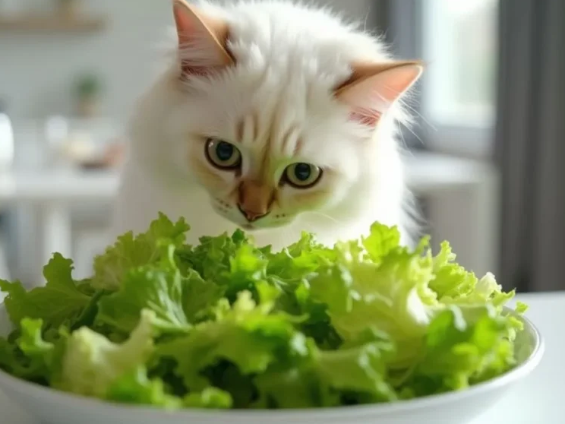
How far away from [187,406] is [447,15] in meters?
3.81

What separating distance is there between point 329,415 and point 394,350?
2.8 inches

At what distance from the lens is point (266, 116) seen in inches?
30.3

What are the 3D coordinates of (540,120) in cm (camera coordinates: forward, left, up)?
(251, -88, 31)

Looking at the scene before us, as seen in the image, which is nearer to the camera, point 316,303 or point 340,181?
point 316,303

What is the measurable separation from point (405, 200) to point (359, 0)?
3.94m

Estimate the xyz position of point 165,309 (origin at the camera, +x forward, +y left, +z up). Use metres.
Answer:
(0.48, 0.08, -0.07)

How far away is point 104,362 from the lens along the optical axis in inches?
17.4

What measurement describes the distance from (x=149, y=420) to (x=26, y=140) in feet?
8.44

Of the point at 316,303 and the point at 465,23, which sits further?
the point at 465,23

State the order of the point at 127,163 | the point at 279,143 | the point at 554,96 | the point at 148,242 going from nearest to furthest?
the point at 148,242
the point at 279,143
the point at 127,163
the point at 554,96

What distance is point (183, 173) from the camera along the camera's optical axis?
0.89m

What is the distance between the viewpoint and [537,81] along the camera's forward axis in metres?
2.56

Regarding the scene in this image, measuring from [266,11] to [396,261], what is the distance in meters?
0.61

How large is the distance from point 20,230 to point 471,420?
4.22m

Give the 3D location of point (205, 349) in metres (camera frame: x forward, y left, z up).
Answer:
(0.45, 0.05, -0.09)

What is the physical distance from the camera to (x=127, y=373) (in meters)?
0.41

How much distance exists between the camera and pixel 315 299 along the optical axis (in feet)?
1.64

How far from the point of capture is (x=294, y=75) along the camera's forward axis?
83 centimetres

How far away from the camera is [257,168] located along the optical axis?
79 centimetres

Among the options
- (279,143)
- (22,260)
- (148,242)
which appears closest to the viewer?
(148,242)

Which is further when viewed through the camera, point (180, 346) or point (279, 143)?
point (279, 143)

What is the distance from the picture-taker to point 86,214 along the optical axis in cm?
424
